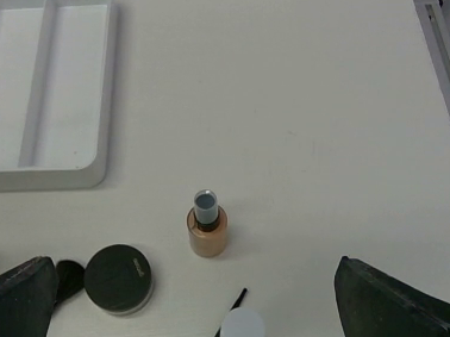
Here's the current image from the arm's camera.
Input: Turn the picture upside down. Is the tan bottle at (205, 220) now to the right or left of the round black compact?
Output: Left.
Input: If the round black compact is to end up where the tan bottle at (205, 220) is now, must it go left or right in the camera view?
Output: Right.
